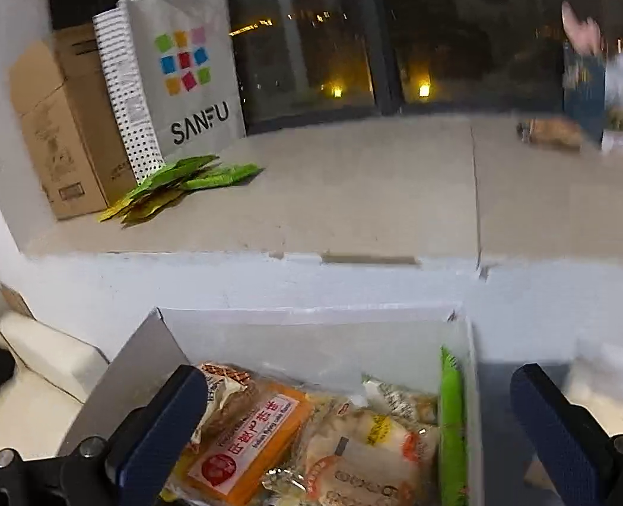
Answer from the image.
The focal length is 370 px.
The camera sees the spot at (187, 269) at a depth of 40.6 cm.
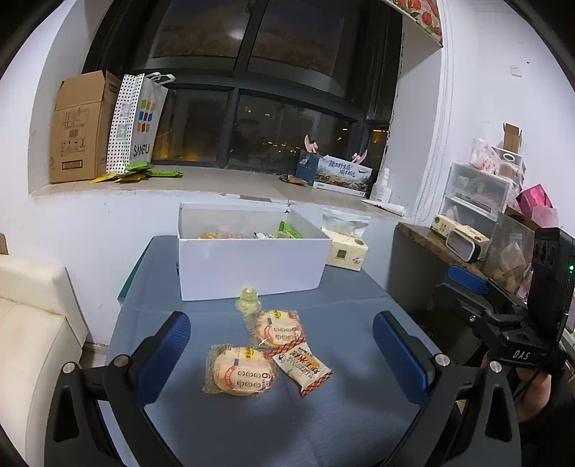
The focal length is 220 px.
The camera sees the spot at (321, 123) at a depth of 105.2 cm.
